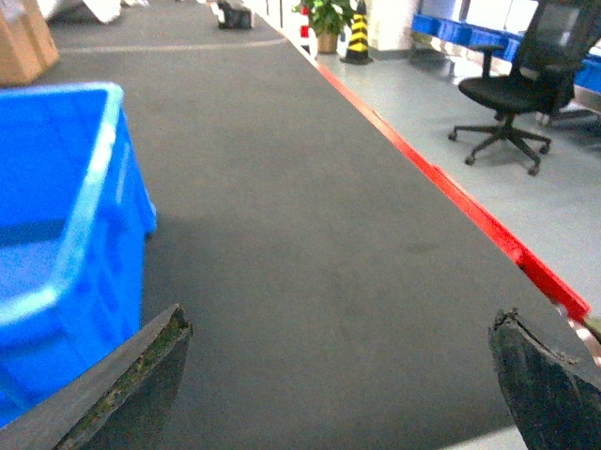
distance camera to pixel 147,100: 90 centimeters
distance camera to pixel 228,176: 62 centimeters
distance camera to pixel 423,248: 48 centimeters
